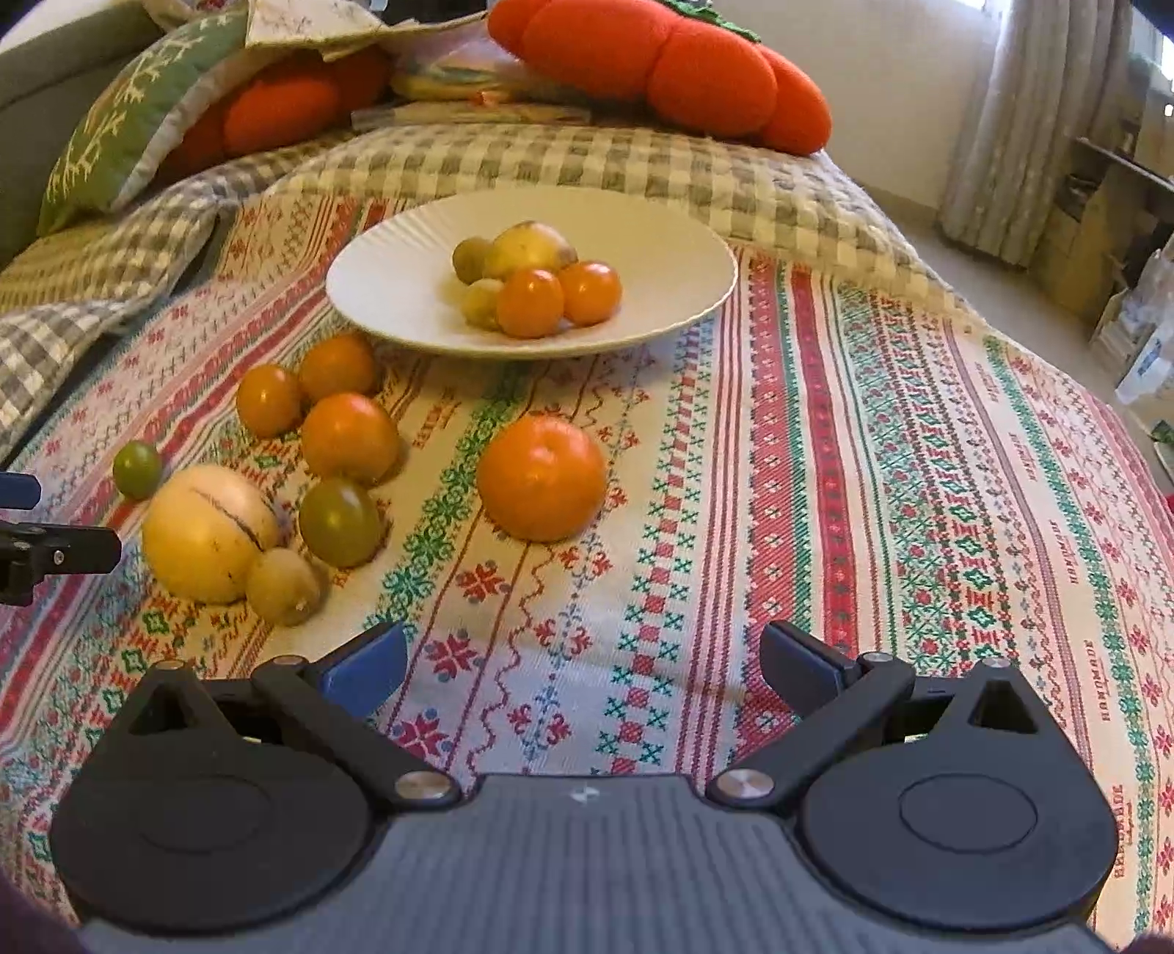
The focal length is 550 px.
### The white plate @ (393, 279) is staying where it is; to get the orange tomato-like fruit @ (544, 472) there, must it go farther from the camera or closer to it?
Farther.

### Starting from the white plate @ (393, 279), which way in the image do you go to reach the orange tomato-like fruit @ (544, 472): up or down?
Down.

### If the fingers spread to 3 centimeters, is the orange tomato-like fruit @ (544, 472) too wide for them? (Y/N)
Y.

### Give the horizontal direction the white plate @ (393, 279) has to move in to be centred in the image.
Right.

